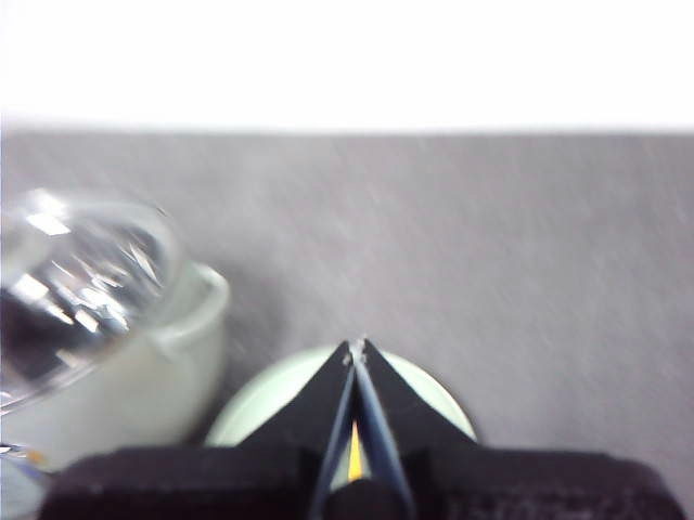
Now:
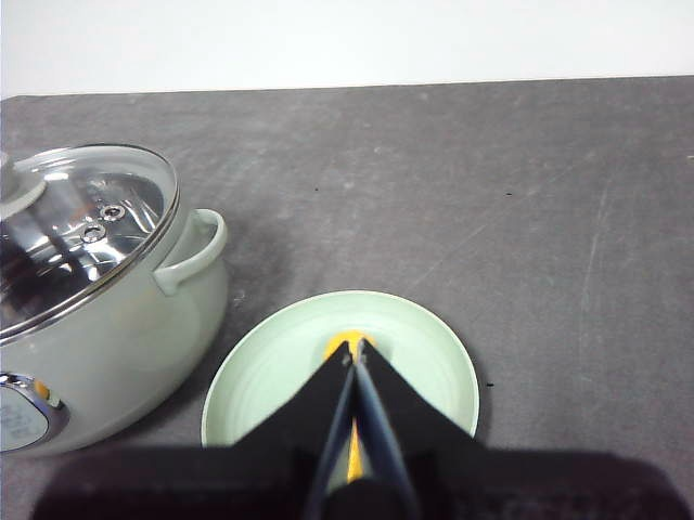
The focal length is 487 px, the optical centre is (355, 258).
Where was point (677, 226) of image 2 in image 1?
[671, 289]
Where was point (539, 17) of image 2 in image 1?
[535, 73]
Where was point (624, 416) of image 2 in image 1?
hidden
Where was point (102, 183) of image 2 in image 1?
[106, 238]
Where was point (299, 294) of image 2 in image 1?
[298, 348]
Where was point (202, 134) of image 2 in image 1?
[203, 177]
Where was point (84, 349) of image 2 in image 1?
[84, 419]
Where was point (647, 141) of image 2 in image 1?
[641, 198]
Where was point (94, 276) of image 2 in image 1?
[94, 330]
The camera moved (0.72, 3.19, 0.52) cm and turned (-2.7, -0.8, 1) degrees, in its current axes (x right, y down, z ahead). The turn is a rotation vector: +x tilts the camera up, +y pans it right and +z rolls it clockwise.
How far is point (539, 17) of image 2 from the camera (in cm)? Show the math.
Same point in image 1: (535, 73)
Lens distortion: small
With the camera's turn undone = (535, 73) rotated by (2.7, 0.8, -1) degrees = (543, 42)
Disparity in y = 42 - 17 = 25 px
Pixels from centre = 42 - 258 = -216 px
Depth = (focal length × move down - pixels from centre × move ahead) / disparity = (487 × 3.19 - (-216) × 0.52) / 25 = (1553.53 - (-112.32)) / 25 = 1665.85 / 25 = 66.6 cm
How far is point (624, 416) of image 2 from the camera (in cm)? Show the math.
Same point in image 1: hidden, so can't triangulate
Depth ≈ 33.8 cm
